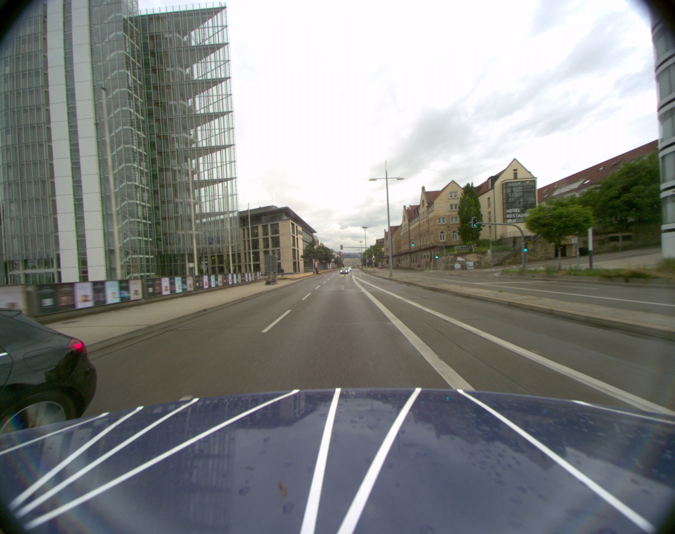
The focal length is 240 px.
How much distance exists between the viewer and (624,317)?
5928mm

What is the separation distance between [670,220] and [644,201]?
26.4m

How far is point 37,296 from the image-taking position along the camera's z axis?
6.70 meters

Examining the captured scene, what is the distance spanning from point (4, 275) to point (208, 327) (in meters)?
88.7

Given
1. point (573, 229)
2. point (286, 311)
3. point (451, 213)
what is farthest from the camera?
point (451, 213)

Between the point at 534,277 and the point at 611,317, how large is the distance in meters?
19.1

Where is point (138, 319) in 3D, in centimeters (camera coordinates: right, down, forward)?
(-669, 165, 793)

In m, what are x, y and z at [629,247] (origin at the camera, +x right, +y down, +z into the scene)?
(50.02, -3.80, 40.77)

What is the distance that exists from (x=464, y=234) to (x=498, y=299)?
43833 millimetres

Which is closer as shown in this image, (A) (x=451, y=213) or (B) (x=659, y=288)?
(B) (x=659, y=288)

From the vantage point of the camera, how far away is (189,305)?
1075 centimetres

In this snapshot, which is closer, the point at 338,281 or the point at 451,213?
the point at 338,281

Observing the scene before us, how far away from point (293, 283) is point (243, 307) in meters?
13.7

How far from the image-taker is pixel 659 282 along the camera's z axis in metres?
13.2

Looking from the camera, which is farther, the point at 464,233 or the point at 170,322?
the point at 464,233

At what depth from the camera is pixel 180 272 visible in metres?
54.2

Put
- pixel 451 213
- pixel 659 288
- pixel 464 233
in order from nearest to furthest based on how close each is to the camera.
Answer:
pixel 659 288 < pixel 464 233 < pixel 451 213

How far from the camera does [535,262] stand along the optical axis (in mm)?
39844

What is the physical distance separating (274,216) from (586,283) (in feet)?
219

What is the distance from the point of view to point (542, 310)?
705 centimetres

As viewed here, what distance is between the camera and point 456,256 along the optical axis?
45.6m

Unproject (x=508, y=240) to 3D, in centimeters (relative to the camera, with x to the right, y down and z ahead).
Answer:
(3204, -553, 4462)

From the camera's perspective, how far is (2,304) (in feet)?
19.7
